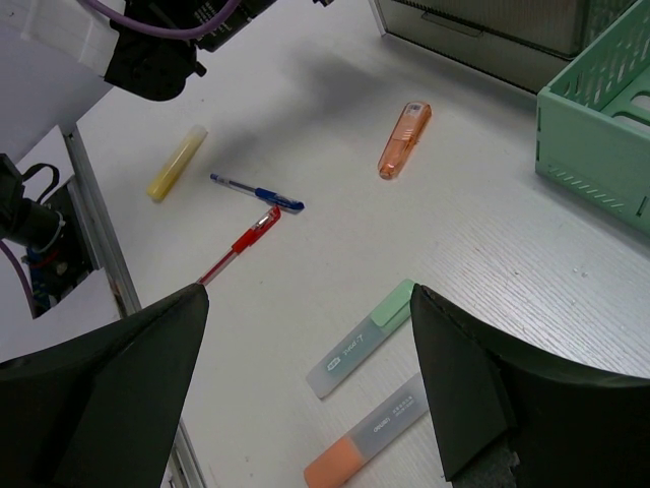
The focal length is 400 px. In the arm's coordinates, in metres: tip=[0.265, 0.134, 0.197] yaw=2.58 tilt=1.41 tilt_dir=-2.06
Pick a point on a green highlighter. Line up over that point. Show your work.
Green highlighter: pixel (391, 312)
Spot straight below the gripper: (411, 381)
Offset right in the picture ≈ -0.009 m
Offset up in the picture ≈ 0.051 m
Picture right, in the arm's axes = (cos(yaw), sin(yaw)) = (cos(2.58), sin(2.58)) = (-0.846, 0.533)
Picture up, in the arm's axes = (-sin(yaw), cos(yaw)) = (-0.533, -0.846)
Move = offset right × picture right + offset up × picture up = -0.009 × (-0.846, 0.533) + 0.051 × (-0.533, -0.846) = (-0.020, -0.048) m
Goal = tip + move = (0.265, 0.134) + (-0.020, -0.048) = (0.245, 0.086) m
Distance to move = √((-0.020)² + (-0.048)²) = 0.052 m
Lined up already (within 0.02 m)? 0.052 ≥ 0.02, so no
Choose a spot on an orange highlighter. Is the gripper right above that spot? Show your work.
Orange highlighter: pixel (416, 114)
Spot straight below the gripper: (411, 381)
Offset right in the picture ≈ 0.033 m
Offset up in the picture ≈ 0.246 m
Picture right, in the arm's axes = (cos(yaw), sin(yaw)) = (cos(2.58), sin(2.58)) = (-0.846, 0.533)
Picture up, in the arm's axes = (-sin(yaw), cos(yaw)) = (-0.533, -0.846)
Move = offset right × picture right + offset up × picture up = 0.033 × (-0.846, 0.533) + 0.246 × (-0.533, -0.846) = (-0.159, -0.191) m
Goal = tip + move = (0.265, 0.134) + (-0.159, -0.191) = (0.106, -0.057) m
Distance to move = √((-0.159)² + (-0.191)²) = 0.249 m
Lined up (within 0.02 m)? 0.249 ≥ 0.02, so no
